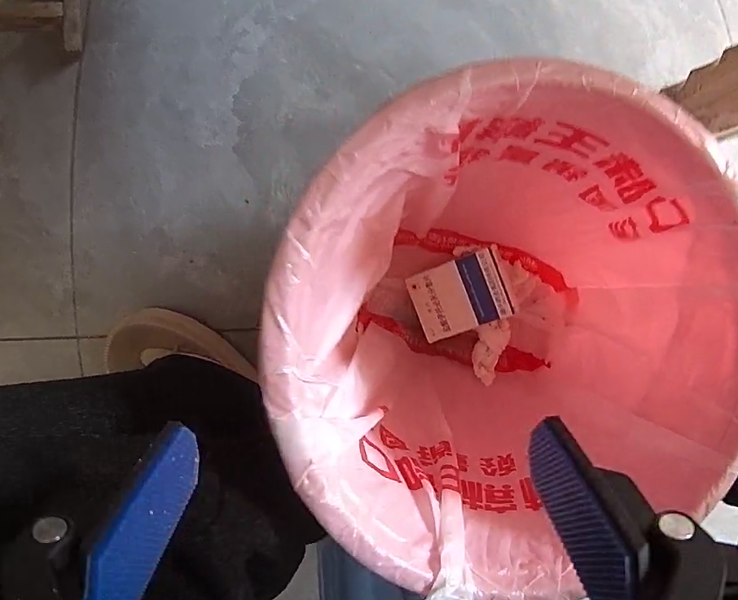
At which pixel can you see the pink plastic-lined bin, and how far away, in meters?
[519,337], 0.460 meters

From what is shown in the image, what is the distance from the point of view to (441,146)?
0.23 metres

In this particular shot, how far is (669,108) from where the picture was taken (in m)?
0.19

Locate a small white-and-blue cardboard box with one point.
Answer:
(462, 296)

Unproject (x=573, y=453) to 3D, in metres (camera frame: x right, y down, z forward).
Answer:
(0.042, 0.032, 0.094)

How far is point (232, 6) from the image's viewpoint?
0.45 meters

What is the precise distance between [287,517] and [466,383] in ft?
0.76

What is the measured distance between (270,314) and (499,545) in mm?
172

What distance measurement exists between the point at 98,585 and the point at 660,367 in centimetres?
32.0

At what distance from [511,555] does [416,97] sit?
0.23 m

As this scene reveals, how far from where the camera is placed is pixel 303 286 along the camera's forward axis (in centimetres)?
20.0

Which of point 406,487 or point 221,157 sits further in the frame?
point 221,157

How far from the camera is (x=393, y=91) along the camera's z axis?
458 mm

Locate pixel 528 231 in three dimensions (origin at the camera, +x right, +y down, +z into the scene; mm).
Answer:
(127, -55, 384)

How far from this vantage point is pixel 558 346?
0.43 metres

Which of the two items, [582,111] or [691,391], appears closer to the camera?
[582,111]

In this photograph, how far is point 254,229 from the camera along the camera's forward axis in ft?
1.53

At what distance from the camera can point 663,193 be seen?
0.24 m

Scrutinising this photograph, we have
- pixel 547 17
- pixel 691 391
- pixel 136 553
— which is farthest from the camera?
pixel 547 17
